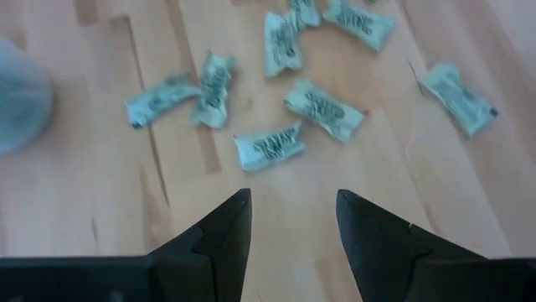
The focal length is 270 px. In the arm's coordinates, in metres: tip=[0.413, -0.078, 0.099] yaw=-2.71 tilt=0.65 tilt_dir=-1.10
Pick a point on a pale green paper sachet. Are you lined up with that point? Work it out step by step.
Pale green paper sachet: pixel (307, 101)
Where the gripper would land if lowered straight down: (288, 216)
Error right in the image ≈ 0.015 m
Error up in the image ≈ 0.082 m
Image right, in the arm's axes = (cos(yaw), sin(yaw)) = (cos(-2.71), sin(-2.71)) = (-0.908, -0.418)
Image up, in the arm's axes = (-sin(yaw), cos(yaw)) = (0.418, -0.908)
Move = error right × image right + error up × image up = 0.015 × (-0.908, -0.418) + 0.082 × (0.418, -0.908) = (0.021, -0.081) m
New position = tip + move = (0.413, -0.078) + (0.021, -0.081) = (0.434, -0.159) m
Distance to move = √(0.021² + (-0.081)²) = 0.084 m
Lined up (within 0.02 m)? 0.084 ≥ 0.02, so no
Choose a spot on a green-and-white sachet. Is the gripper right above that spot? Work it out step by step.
Green-and-white sachet: pixel (209, 113)
Where the gripper would land if lowered straight down: (288, 216)
Error right in the image ≈ -0.058 m
Error up in the image ≈ 0.075 m
Image right, in the arm's axes = (cos(yaw), sin(yaw)) = (cos(-2.71), sin(-2.71)) = (-0.908, -0.418)
Image up, in the arm's axes = (-sin(yaw), cos(yaw)) = (0.418, -0.908)
Move = error right × image right + error up × image up = -0.058 × (-0.908, -0.418) + 0.075 × (0.418, -0.908) = (0.084, -0.044) m
New position = tip + move = (0.413, -0.078) + (0.084, -0.044) = (0.497, -0.122) m
Distance to move = √(0.084² + (-0.044)²) = 0.095 m
Lined up (within 0.02 m)? 0.095 ≥ 0.02, so no
